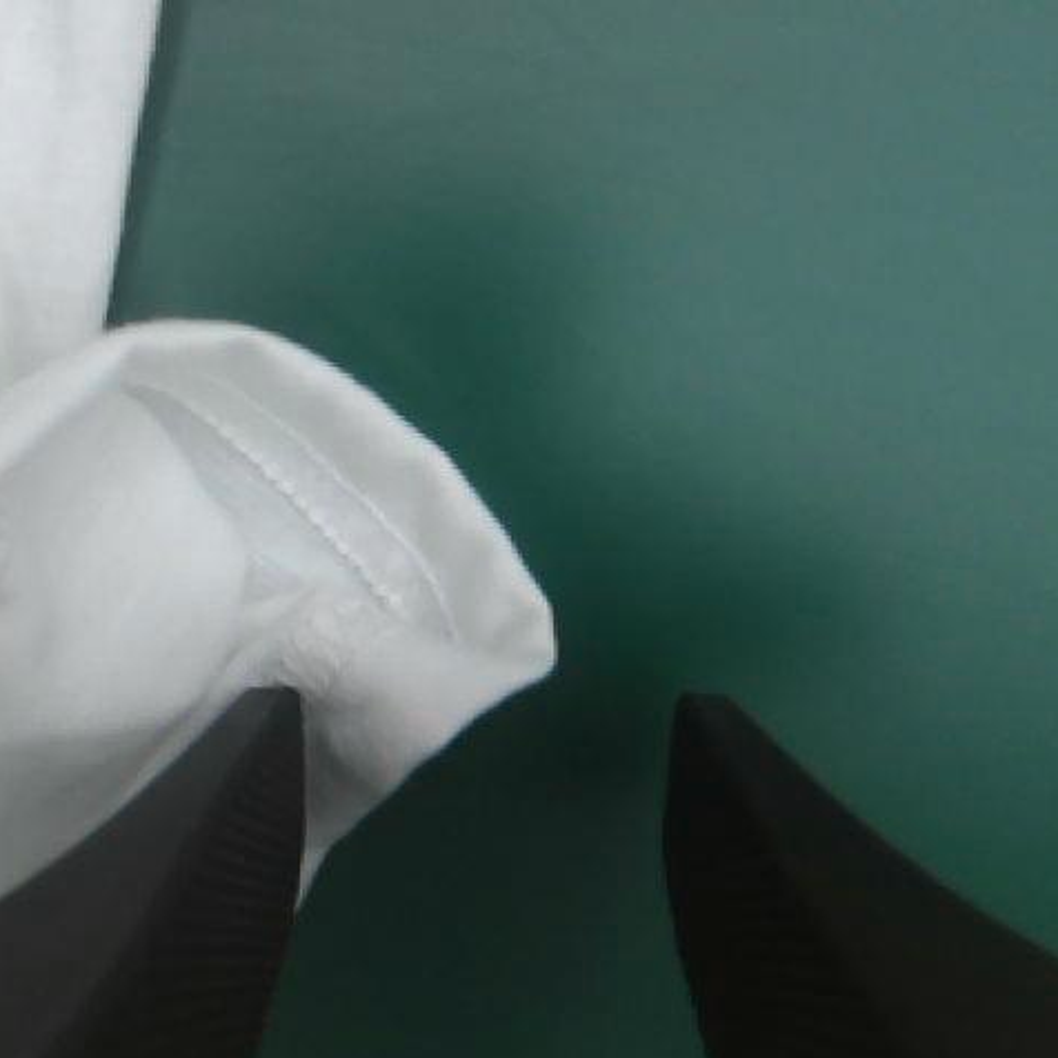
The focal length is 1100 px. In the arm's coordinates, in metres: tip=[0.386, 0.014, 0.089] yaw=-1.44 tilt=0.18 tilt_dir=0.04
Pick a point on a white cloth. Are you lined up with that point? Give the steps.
White cloth: pixel (54, 534)
Going straight down, the gripper lands at: (483, 726)
Error right in the image ≈ -0.047 m
Error up in the image ≈ 0.026 m
Image right, in the arm's axes = (cos(yaw), sin(yaw)) = (cos(-1.44), sin(-1.44)) = (0.130, -0.991)
Image up, in the arm's axes = (-sin(yaw), cos(yaw)) = (0.991, 0.130)
Move = error right × image right + error up × image up = -0.047 × (0.130, -0.991) + 0.026 × (0.991, 0.130) = (0.020, 0.050) m
Goal = tip + move = (0.386, 0.014) + (0.020, 0.050) = (0.406, 0.064) m
Length of the move = √(0.020² + 0.050²) = 0.054 m
Lined up (within 0.02 m)? 0.054 ≥ 0.02, so no
